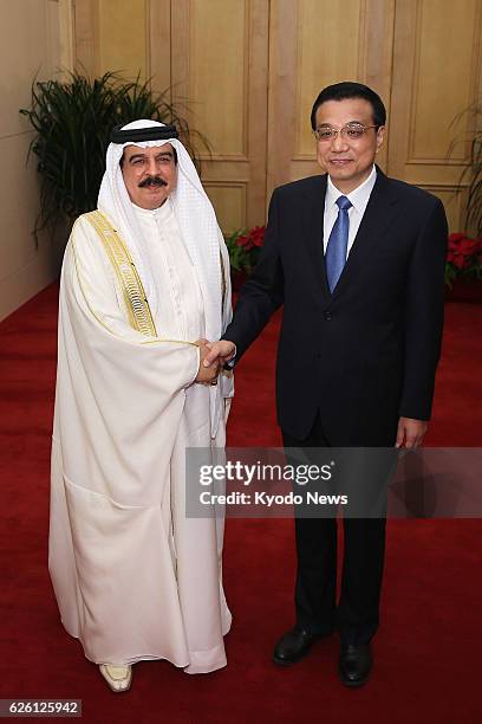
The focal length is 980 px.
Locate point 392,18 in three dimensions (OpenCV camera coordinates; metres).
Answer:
(1.11, -2.52, 7.20)

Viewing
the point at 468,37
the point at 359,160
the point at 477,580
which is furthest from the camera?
the point at 468,37

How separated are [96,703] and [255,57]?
5842 millimetres

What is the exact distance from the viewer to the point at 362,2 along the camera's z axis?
23.7 ft

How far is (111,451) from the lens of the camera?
2.54 metres

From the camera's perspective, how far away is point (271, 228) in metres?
2.62

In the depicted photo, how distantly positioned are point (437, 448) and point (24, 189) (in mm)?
3716

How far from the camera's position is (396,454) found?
2.60m

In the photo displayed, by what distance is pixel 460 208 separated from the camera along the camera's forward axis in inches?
296

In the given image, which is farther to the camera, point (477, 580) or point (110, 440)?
point (477, 580)

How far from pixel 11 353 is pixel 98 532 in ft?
11.0

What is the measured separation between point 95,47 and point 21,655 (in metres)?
5.71

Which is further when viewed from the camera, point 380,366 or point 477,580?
point 477,580

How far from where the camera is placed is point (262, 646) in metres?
2.86

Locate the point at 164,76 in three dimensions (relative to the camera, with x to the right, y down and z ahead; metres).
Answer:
(-0.58, -2.19, 7.54)

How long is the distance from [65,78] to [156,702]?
582 cm

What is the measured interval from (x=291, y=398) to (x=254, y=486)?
5.57 ft

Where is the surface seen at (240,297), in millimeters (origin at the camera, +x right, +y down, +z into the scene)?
(-2, -180, 2750)

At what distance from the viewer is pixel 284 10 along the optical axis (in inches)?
287

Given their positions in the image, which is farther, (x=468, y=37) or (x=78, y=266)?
(x=468, y=37)

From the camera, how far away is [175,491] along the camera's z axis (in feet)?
8.53

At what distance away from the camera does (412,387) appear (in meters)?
2.46

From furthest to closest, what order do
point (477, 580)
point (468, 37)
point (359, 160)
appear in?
1. point (468, 37)
2. point (477, 580)
3. point (359, 160)
